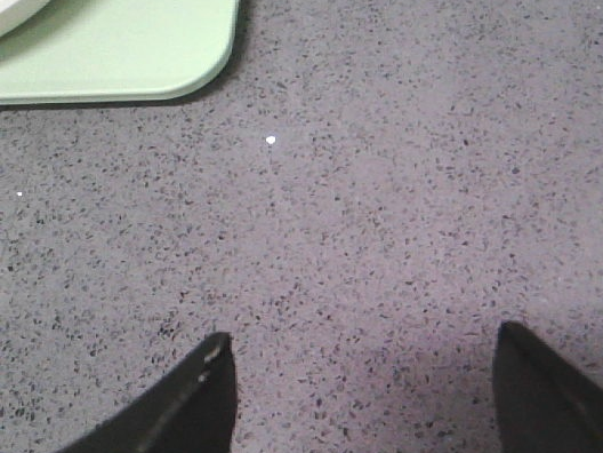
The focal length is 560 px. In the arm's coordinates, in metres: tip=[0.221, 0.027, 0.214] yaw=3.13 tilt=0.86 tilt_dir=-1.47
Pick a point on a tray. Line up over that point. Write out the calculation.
Tray: pixel (138, 34)
Spot straight below the gripper: (415, 436)
Gap right in the image ≈ -0.137 m
Gap up in the image ≈ 0.208 m
Image right, in the arm's axes = (cos(yaw), sin(yaw)) = (cos(3.13), sin(3.13)) = (-1.000, 0.012)
Image up, in the arm's axes = (-sin(yaw), cos(yaw)) = (-0.012, -1.000)
Move = gap right · image right + gap up · image up = -0.137 · (-1.000, 0.012) + 0.208 · (-0.012, -1.000) = (0.135, -0.210) m
Target = tip + move = (0.221, 0.027) + (0.135, -0.210) = (0.356, -0.183) m
Length of the move = √(0.135² + (-0.210)²) = 0.250 m
Already lined up (within 0.02 m)? 0.250 ≥ 0.02, so no
